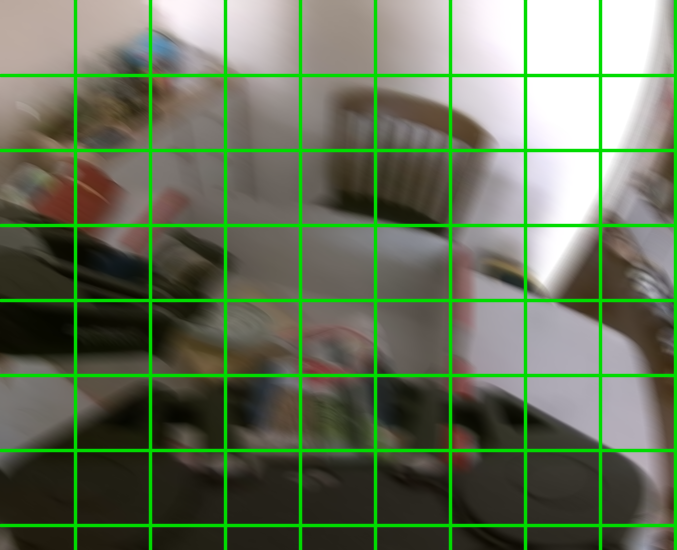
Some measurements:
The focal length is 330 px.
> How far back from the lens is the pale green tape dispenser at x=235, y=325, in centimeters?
25.9
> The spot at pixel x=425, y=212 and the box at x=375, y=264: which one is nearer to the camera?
box at x=375, y=264
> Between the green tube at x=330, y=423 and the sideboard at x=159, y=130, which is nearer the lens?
green tube
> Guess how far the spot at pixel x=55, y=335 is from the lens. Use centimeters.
7.8
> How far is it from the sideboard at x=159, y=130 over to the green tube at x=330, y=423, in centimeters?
75.9
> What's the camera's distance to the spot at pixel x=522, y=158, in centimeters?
88.4
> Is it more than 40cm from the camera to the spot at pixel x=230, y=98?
yes
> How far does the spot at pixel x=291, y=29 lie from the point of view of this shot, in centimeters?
78.8
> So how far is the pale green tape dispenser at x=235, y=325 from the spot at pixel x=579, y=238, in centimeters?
122.4
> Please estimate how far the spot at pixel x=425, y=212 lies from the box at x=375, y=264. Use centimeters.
80.9
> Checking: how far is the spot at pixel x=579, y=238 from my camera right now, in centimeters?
99.1
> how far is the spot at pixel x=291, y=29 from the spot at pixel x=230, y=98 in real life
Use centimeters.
29.3
